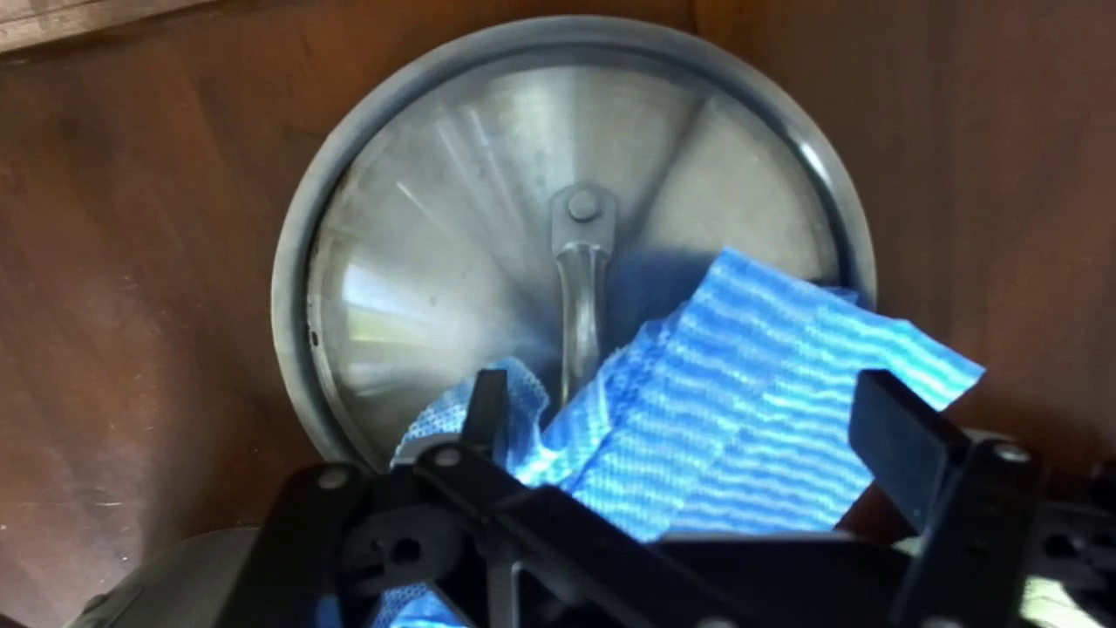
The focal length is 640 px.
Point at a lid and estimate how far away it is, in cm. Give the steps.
Pixel: (472, 253)
Endpoints: (272, 302), (814, 123)
Size in pixels = √((814 - 272)² + (302 - 123)²) = 571 px
Actual size ≈ 17.4 cm
Distance = focal length · actual size / size in pixels = 640 · 17.4 / 571 = 19.5 cm
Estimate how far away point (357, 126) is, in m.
0.187
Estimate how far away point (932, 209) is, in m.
0.201
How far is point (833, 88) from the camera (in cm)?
18.7
